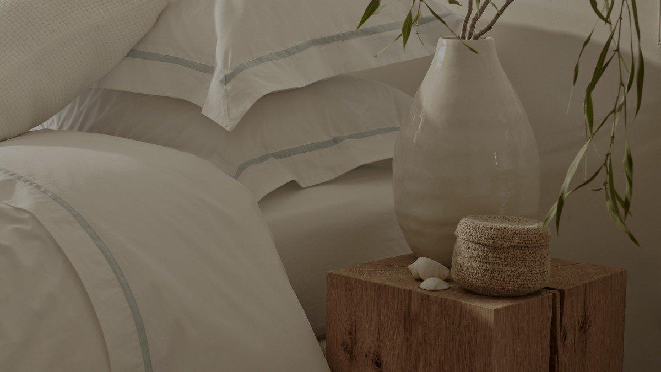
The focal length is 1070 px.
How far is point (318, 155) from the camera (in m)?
1.876
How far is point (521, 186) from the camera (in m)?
1.561
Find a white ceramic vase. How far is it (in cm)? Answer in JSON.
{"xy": [462, 149], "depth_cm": 153.7}
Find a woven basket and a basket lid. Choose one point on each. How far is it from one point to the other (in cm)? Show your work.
Woven basket: at (500, 255), depth: about 141.8 cm
Basket lid: at (503, 231), depth: about 141.4 cm
Offset in the image plane: about 3.3 cm
Depth offset = 141.8 - 141.4 = 0.4 cm
Straight-line distance = sqrt(offset in the image plane^2 + depth offset^2) = sqrt(3.3^2 + 0.4^2) = 3.3 cm
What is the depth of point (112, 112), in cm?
191.6
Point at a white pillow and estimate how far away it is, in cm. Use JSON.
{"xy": [263, 131], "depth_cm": 183.3}
